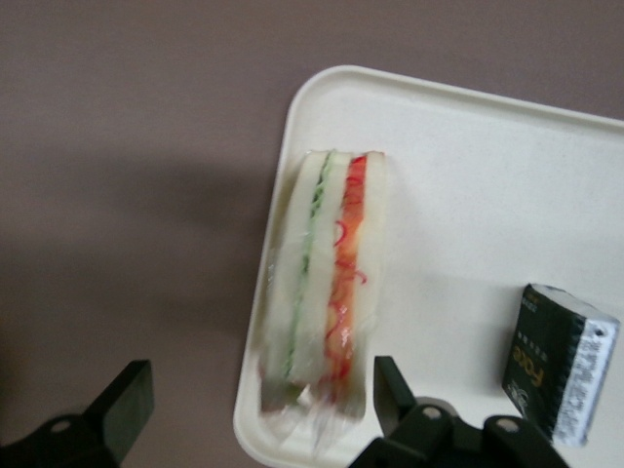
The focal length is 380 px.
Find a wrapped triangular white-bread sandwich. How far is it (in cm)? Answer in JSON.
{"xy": [322, 292], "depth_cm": 17.4}
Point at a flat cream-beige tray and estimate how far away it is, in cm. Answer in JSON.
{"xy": [458, 185], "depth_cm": 24.0}
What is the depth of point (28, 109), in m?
0.24
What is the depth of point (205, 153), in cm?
24.5
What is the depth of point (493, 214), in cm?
24.2
